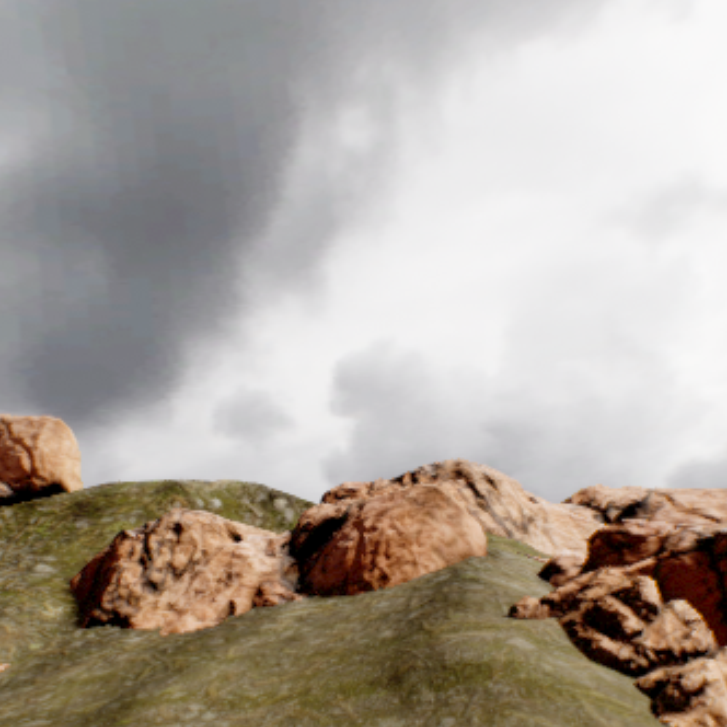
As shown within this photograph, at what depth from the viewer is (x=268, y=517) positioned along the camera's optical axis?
190ft

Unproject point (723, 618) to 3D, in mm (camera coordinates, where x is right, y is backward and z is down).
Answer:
(12476, -23300, 8987)

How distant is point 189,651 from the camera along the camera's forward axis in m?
24.3

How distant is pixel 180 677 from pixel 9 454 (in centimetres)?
5274

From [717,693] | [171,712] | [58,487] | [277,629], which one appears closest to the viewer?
[717,693]

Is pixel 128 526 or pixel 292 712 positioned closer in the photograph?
pixel 292 712

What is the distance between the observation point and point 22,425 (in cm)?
6810

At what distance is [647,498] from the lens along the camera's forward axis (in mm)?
61869

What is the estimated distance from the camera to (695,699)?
15.7 m

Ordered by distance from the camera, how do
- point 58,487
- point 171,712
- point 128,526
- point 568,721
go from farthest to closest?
point 58,487 > point 128,526 > point 171,712 > point 568,721

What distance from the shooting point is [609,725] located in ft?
47.2

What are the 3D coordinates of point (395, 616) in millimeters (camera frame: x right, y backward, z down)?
(1119, -23468, 9055)

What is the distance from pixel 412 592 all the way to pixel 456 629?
6772 mm

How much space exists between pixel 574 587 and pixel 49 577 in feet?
110

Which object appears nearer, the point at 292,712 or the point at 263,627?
the point at 292,712

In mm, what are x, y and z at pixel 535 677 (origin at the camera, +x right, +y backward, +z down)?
(4267, -16281, 7864)

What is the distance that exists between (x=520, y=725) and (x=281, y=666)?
31.0 ft

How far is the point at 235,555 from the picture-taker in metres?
35.8

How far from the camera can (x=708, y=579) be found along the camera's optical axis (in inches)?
967

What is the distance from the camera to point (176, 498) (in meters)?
58.9

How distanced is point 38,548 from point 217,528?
62.8 ft

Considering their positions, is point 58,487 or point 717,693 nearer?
point 717,693

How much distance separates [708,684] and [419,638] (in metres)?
7.78
